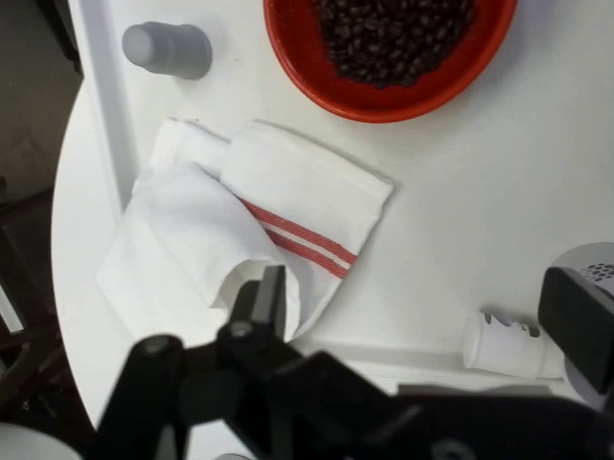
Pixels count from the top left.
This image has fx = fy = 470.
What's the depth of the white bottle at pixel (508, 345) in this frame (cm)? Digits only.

37.3

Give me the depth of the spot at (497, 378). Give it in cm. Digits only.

39.2

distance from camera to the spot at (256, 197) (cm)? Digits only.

41.4

